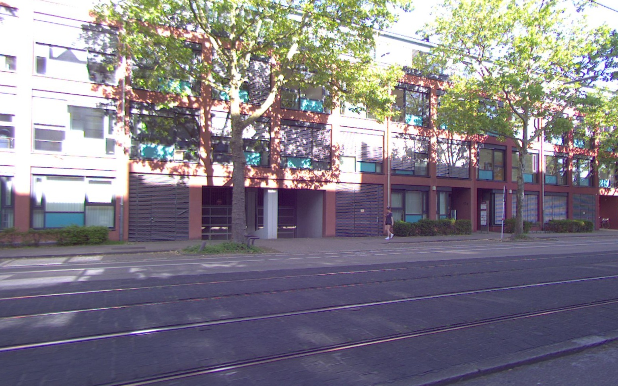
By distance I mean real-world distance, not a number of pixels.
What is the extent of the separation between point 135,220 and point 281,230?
33.4 ft

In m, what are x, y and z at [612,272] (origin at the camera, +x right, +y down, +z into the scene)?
(6.81, 1.70, 8.62)

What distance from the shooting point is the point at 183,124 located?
24.5 m

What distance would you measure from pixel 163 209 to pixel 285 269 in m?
12.3

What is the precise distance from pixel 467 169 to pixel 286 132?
1396 centimetres

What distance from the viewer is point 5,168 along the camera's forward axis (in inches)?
670

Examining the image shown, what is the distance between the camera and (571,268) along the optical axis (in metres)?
8.89

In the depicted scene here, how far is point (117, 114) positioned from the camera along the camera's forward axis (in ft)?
61.6

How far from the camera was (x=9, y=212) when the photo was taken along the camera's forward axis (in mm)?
17479

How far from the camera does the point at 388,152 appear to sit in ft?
82.5

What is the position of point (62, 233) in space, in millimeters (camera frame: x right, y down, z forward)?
(-9831, 1576, 16184)

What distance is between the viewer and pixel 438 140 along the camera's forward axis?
2706cm

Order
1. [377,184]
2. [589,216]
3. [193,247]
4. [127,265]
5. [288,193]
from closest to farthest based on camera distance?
1. [127,265]
2. [193,247]
3. [377,184]
4. [288,193]
5. [589,216]

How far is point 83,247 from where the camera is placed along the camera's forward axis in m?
15.4

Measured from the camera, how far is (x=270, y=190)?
72.5 ft

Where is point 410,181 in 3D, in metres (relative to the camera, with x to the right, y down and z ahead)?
(6.71, -0.70, 25.84)

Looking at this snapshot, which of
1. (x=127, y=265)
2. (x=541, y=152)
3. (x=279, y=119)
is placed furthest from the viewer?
(x=541, y=152)

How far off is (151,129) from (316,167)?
32.5ft

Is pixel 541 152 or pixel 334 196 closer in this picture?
pixel 334 196

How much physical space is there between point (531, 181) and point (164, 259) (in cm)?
2873

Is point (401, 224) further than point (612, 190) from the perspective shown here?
No

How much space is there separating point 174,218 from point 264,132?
647cm

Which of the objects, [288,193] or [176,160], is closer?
[176,160]
